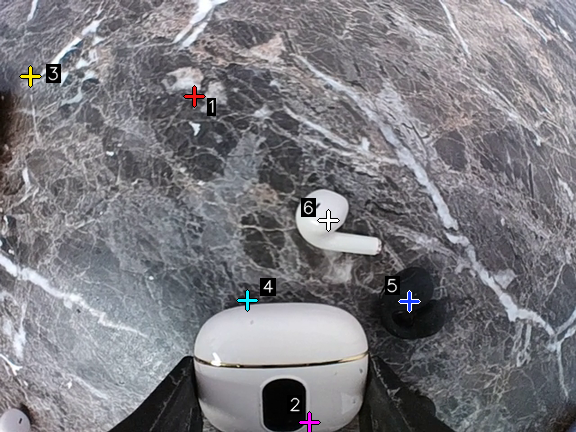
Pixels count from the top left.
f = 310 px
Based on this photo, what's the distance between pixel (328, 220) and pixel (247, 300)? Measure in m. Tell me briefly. Just about 0.038 meters.
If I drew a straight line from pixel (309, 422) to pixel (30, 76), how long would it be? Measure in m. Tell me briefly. approx 0.189 meters
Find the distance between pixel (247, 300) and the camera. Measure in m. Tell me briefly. About 0.102 meters from the camera.
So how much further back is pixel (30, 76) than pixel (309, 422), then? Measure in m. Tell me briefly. Close to 0.033 meters.
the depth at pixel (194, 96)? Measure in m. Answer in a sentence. I'd estimate 0.109 meters.
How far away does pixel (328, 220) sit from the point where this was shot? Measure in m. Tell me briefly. Maybe 0.093 meters.
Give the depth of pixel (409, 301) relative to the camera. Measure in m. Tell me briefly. About 0.092 meters.
